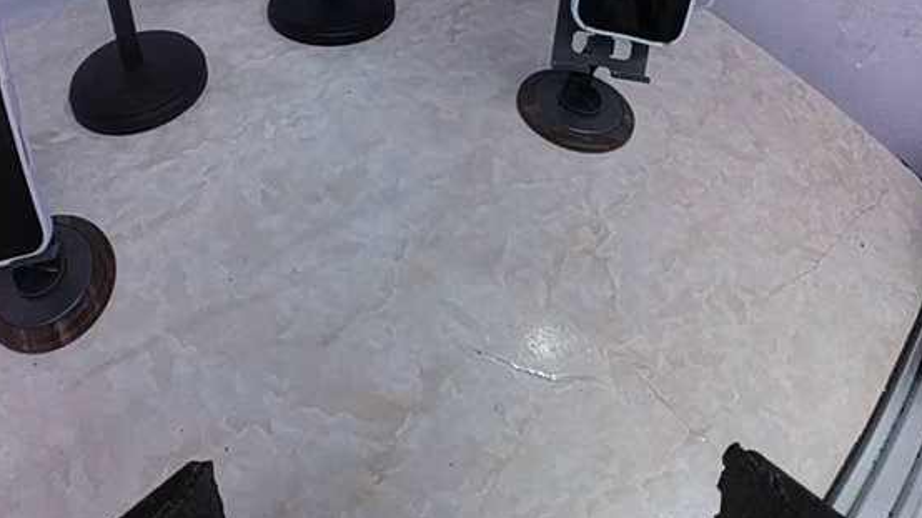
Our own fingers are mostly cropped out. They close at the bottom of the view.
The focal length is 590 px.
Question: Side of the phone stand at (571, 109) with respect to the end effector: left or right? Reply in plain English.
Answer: Looks like right.

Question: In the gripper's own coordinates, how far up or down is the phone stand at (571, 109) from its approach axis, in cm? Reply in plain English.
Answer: Move the gripper 3.8 centimeters down.

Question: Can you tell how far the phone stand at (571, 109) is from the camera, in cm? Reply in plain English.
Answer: Roughly 43.3 centimeters from the viewpoint.

